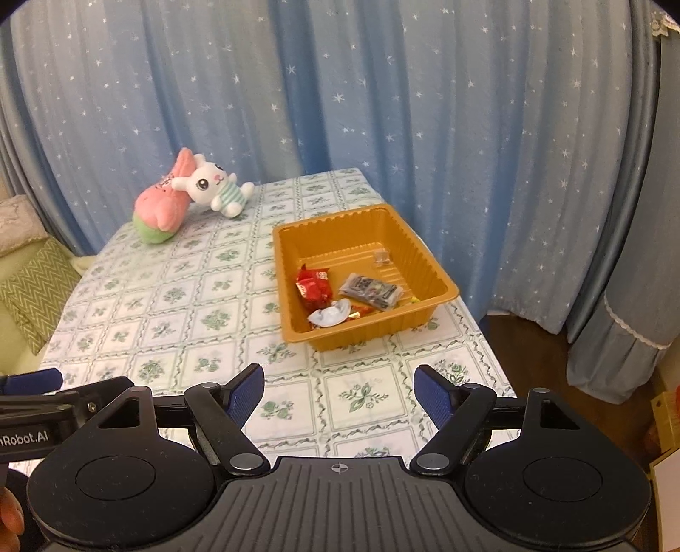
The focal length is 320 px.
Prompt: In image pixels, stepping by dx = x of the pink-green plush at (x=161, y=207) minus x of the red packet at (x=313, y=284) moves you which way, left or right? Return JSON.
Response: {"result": "left"}

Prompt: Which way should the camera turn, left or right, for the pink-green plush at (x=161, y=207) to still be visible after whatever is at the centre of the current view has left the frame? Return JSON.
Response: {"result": "left"}

